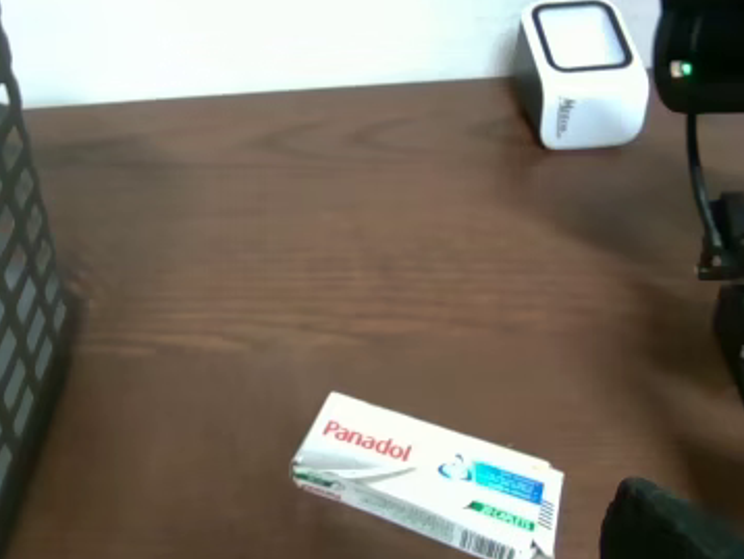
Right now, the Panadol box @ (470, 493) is 258mm from the gripper tips.
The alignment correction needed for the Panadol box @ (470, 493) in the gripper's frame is 86mm to the right and 167mm down.
